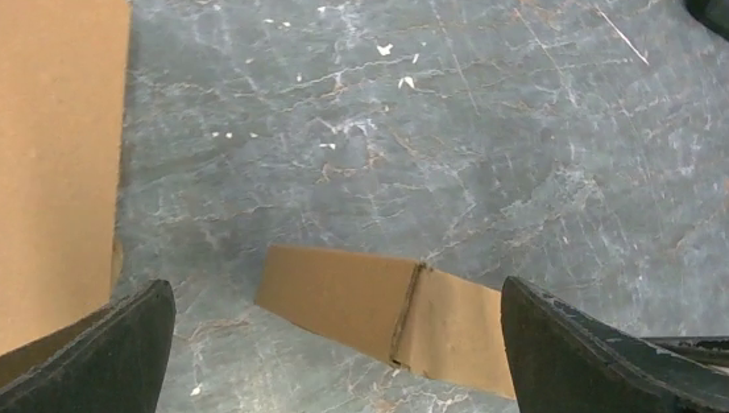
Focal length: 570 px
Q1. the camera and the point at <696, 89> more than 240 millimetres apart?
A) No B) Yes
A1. B) Yes

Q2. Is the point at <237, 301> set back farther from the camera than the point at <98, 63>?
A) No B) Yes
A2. B) Yes

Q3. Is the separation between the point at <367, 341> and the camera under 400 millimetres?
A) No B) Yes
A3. B) Yes

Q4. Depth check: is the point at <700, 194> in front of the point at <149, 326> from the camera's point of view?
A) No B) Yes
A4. A) No

